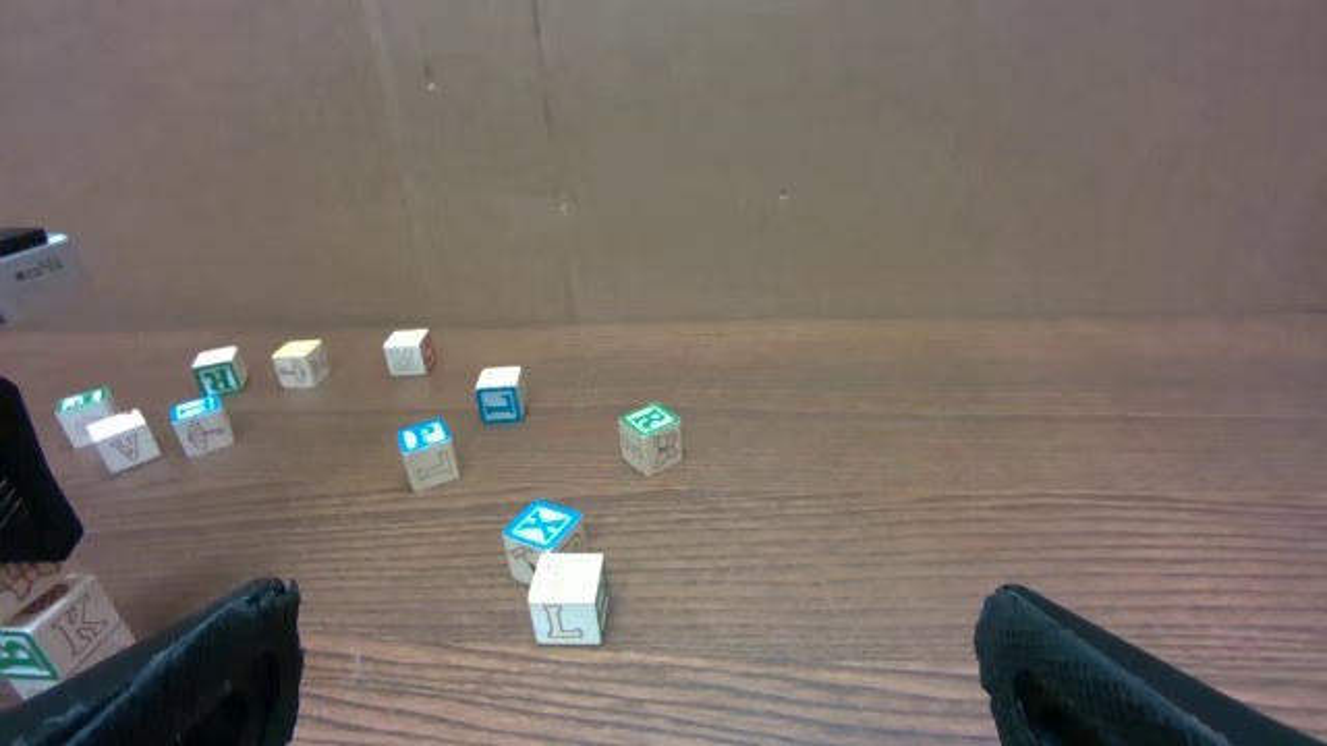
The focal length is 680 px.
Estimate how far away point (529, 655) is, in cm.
30.4
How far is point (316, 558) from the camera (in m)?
0.37
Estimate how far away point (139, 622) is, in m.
0.34
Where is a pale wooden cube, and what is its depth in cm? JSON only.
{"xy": [569, 589], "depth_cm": 29.9}
